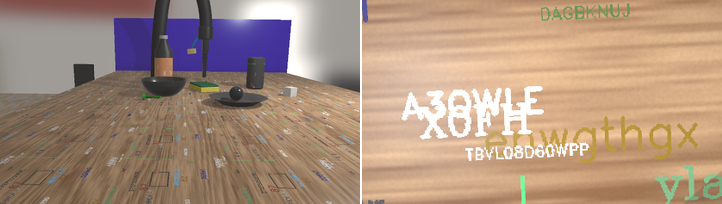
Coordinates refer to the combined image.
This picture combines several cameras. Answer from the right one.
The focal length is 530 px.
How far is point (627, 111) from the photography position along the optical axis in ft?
0.40

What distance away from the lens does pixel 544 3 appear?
12.2 centimetres

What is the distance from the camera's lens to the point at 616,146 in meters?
0.12

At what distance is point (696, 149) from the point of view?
122 millimetres

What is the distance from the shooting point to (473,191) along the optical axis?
0.13 m

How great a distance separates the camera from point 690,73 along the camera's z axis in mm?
121

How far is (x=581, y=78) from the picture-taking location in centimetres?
12.3

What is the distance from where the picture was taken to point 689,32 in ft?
0.40
